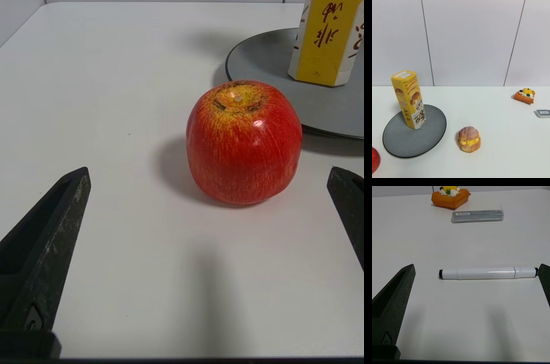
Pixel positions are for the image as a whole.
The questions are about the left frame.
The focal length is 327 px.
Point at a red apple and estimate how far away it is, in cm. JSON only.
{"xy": [244, 143], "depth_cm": 18.7}
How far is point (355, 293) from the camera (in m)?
0.183
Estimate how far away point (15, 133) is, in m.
0.292
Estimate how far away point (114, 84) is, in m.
0.350
